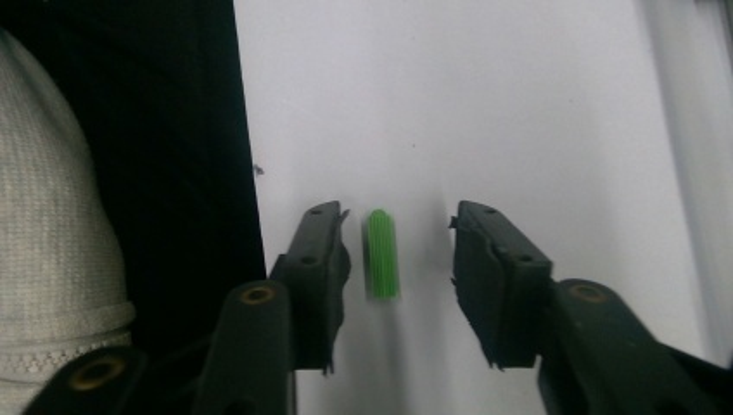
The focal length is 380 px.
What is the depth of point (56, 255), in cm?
11.9
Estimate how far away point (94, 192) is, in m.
0.138
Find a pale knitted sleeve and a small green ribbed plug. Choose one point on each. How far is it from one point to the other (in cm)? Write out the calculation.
Pale knitted sleeve: pixel (44, 225), depth ≈ 11.8 cm
Small green ribbed plug: pixel (382, 253), depth ≈ 10.9 cm
Gap across the image ≈ 10.7 cm
Depth gap = 11.8 - 10.9 = 0.9 cm
Straight-line distance = √(gap across the image² + depth gap²) = √(10.7² + 0.9²) = 10.7 cm
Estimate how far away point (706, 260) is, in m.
0.113
